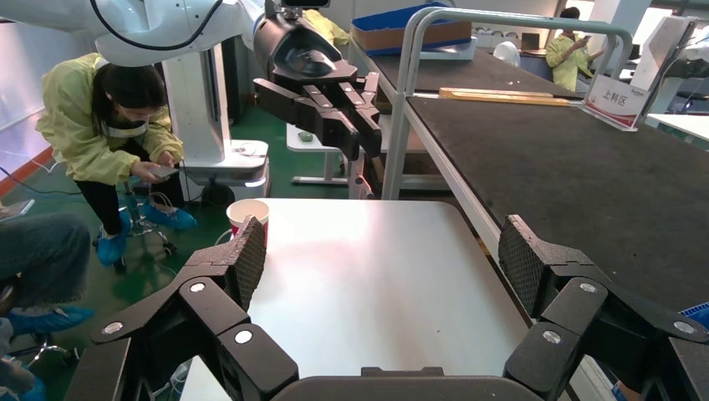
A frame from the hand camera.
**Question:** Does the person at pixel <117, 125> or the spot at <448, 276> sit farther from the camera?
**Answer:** the person at pixel <117, 125>

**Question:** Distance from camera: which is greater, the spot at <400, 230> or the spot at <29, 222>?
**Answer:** the spot at <29, 222>

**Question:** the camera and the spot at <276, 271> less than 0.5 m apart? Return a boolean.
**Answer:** false

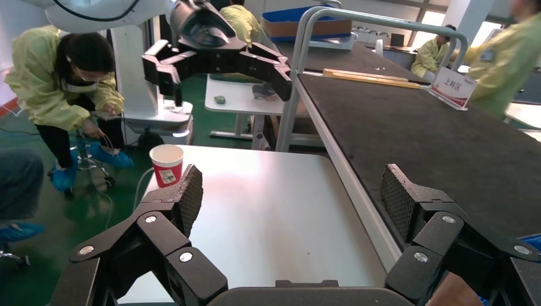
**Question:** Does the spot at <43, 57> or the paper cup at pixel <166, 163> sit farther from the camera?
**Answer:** the spot at <43, 57>

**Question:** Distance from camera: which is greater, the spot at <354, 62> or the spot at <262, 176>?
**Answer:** the spot at <354, 62>

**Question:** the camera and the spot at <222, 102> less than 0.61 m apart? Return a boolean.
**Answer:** false

